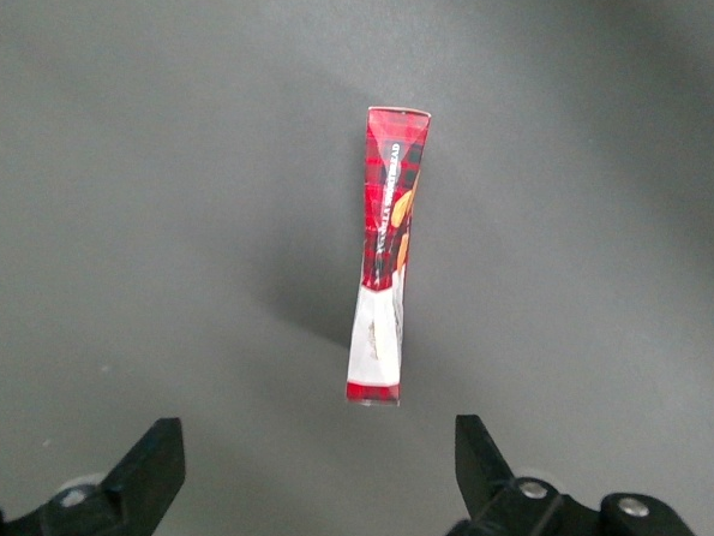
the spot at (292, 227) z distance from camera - 43 cm
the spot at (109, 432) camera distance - 48 cm
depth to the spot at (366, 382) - 35 cm
